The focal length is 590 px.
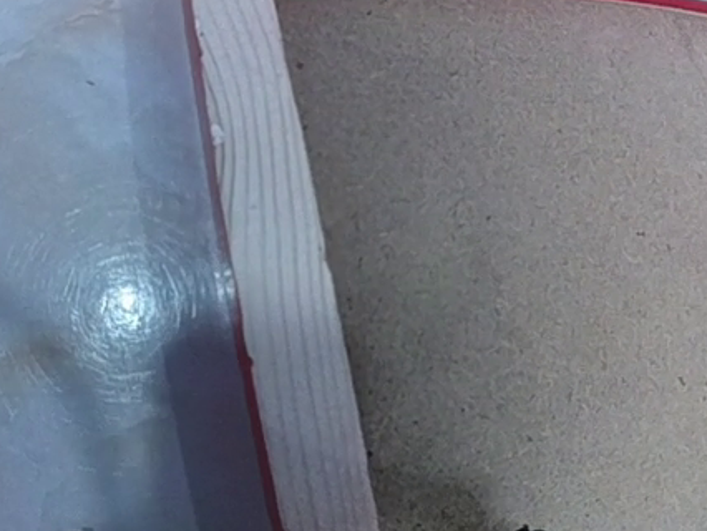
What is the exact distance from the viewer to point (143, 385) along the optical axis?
0.10 metres

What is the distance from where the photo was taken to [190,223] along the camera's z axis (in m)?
0.11

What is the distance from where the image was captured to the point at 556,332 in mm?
113

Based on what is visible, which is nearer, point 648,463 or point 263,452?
point 263,452

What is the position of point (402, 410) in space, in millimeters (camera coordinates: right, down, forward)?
(9, 26, 102)

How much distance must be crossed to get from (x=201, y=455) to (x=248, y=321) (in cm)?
3.1

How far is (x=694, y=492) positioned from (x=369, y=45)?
125 millimetres

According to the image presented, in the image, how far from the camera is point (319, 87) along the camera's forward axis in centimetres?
10.7

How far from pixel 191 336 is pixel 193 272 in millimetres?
12

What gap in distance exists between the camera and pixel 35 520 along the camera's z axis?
89 millimetres

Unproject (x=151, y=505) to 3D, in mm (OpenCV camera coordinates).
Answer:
(-36, 44, 96)

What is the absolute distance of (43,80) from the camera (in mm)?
103

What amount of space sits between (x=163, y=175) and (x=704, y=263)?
0.415ft

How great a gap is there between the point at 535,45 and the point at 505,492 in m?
0.10

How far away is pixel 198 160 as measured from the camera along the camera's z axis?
0.358 feet

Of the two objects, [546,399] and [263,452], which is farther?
[546,399]

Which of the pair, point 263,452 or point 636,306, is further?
point 636,306

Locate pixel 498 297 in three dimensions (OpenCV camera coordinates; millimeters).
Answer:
(28, 6, 111)

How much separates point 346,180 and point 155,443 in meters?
0.06

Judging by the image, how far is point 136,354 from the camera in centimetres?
10.0

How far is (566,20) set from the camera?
128 millimetres
